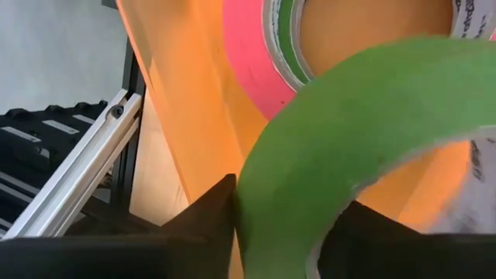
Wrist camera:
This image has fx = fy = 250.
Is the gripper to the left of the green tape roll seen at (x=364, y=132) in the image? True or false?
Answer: True
